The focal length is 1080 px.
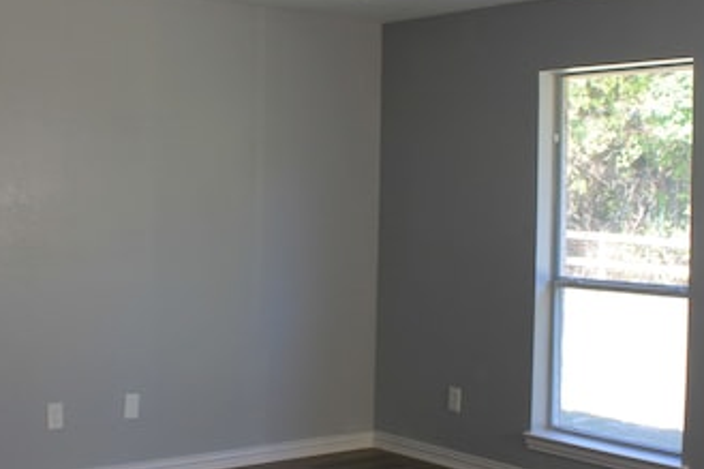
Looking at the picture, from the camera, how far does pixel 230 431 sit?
573 centimetres

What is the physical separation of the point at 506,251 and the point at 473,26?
1.21 meters

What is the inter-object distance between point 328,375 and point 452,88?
1.74m

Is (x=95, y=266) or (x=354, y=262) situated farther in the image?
(x=354, y=262)

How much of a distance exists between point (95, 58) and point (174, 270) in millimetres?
1135

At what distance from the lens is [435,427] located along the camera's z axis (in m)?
6.00

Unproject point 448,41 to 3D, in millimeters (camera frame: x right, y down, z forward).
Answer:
(525, -1052, 5888)

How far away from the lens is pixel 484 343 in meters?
5.73

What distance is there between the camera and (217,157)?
5632mm

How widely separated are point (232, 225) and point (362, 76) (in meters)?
1.22

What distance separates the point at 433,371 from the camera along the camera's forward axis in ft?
19.7

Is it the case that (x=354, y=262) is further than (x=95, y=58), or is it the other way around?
(x=354, y=262)

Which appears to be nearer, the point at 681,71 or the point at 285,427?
the point at 681,71

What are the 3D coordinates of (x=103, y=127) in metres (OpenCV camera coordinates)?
(-1.21, -0.52, 5.23)

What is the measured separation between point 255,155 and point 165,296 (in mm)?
909

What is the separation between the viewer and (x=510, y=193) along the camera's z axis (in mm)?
5588

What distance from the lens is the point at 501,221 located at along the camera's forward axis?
5636mm

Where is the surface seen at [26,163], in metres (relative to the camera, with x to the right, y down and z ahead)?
(-1.52, -0.33, 5.01)

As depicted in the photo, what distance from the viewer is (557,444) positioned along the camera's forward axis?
211 inches

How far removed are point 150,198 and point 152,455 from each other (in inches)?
50.8

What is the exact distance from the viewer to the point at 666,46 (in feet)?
16.1
